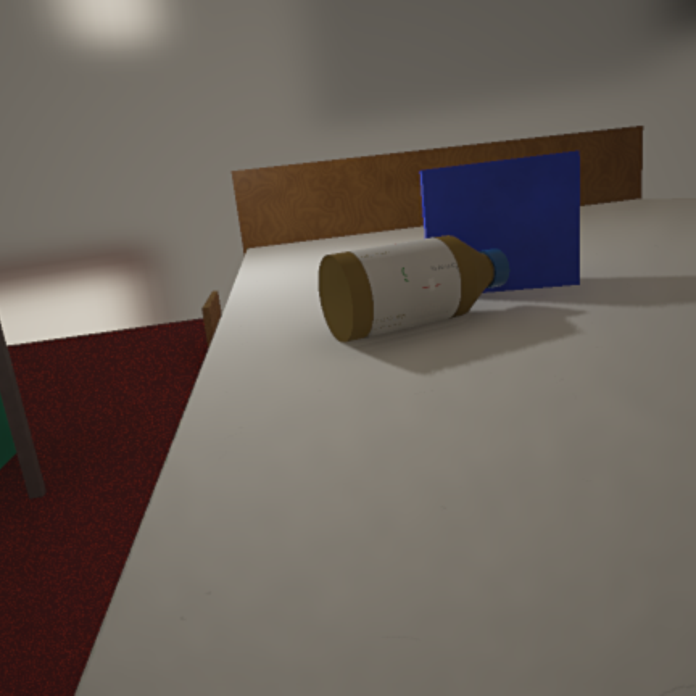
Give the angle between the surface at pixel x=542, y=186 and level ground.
around 90 deg
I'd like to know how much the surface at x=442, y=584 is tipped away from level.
around 0 deg
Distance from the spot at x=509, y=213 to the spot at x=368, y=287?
around 18.7 cm
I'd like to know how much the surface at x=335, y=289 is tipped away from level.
around 90 deg
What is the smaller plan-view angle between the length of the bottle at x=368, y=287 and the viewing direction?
around 68 deg
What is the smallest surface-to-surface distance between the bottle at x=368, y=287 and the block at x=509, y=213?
around 3.9 cm
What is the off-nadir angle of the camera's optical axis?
around 73 deg
